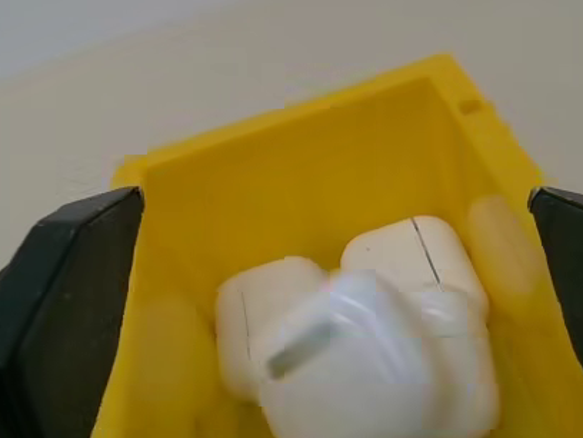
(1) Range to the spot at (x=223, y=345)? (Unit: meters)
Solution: 0.189
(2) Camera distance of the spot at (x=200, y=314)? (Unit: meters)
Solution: 0.197
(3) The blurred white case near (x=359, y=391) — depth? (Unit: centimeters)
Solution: 13.8
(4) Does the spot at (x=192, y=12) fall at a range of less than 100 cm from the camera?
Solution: yep
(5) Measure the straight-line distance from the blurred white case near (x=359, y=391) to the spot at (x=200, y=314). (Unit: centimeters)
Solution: 7.7
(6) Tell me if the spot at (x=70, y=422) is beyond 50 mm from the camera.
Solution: yep
